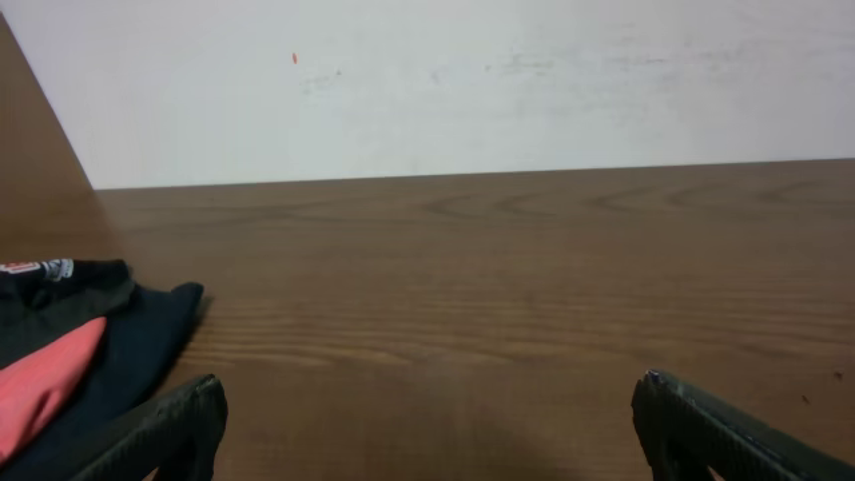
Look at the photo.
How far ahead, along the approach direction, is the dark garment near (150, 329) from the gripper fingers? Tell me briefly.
Estimated 0.196 m.

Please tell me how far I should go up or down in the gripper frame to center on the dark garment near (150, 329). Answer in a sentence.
The up/down offset of the dark garment near (150, 329) from the tool axis, in gripper coordinates, is 0.134 m down.

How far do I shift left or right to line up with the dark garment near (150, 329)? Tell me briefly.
About 0.216 m to the left.

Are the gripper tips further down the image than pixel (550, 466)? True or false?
False.

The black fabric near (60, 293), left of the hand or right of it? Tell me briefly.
Left, no doubt.

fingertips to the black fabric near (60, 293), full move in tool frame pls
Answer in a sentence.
You'd move 0.329 m to the left, 0.137 m down and 0.250 m forward.

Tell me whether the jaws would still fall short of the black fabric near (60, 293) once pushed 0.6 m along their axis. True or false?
false

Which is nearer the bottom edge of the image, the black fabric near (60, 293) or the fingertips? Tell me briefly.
The fingertips are nearer the bottom of the image than the black fabric near (60, 293).

